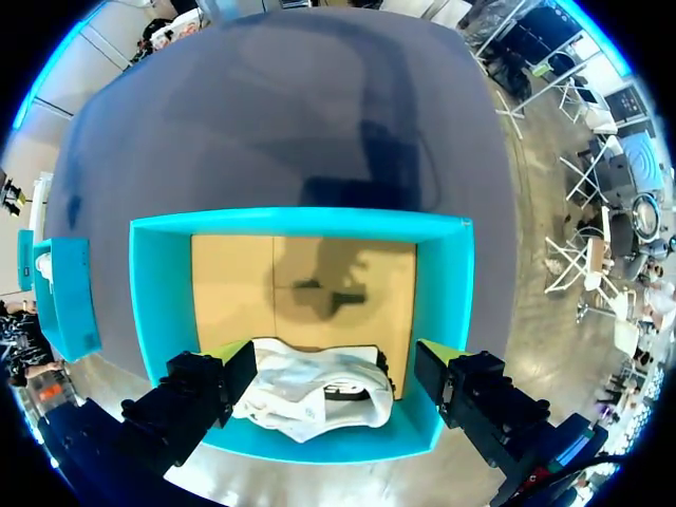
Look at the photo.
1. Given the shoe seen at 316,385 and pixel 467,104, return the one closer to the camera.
the shoe seen at 316,385
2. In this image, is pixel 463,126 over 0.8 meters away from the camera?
nope
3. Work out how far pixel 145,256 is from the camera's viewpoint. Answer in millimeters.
198 millimeters
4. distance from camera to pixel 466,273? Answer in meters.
0.190 meters
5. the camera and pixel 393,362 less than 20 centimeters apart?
nope
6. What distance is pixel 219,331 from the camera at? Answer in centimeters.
31.7 centimeters
